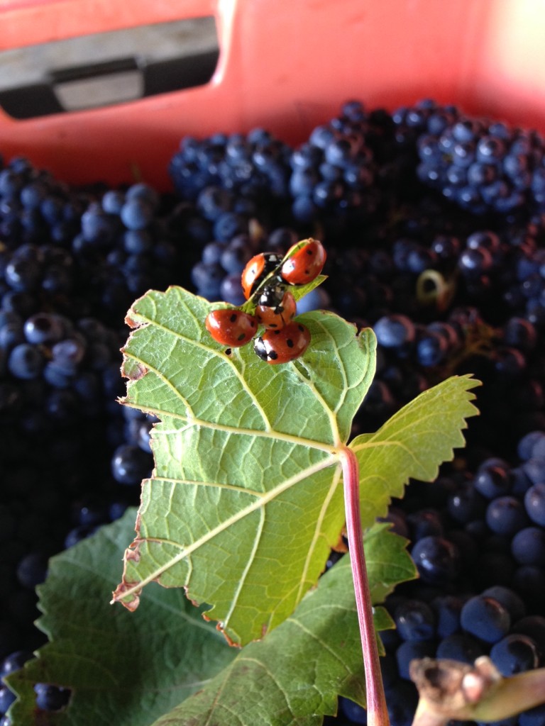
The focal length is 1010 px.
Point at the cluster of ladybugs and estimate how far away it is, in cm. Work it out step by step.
Position in the image: (270, 304)
Endpoints: (240, 346), (309, 239)
Size in pixels = √((309 − 240)² + (346 − 239)²) = 127 px
Physical size ≈ 1.6 cm
Depth = focal length × physical size ÷ size in pixels = 1010 × 1.6 ÷ 127 = 12.7 cm
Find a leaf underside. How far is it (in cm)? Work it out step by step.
Position in the image: (262, 459)
Endpoints: (113, 598), (375, 345)
Size in pixels = √((375 − 113)² + (598 − 345)²) = 364 px
Physical size ≈ 4.8 cm
Depth = focal length × physical size ÷ size in pixels = 1010 × 4.8 ÷ 364 = 13.3 cm
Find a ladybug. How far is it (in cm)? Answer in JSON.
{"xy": [282, 343], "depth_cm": 12.5}
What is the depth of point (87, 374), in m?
0.191
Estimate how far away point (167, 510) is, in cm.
13.4
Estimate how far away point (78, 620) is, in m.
0.163
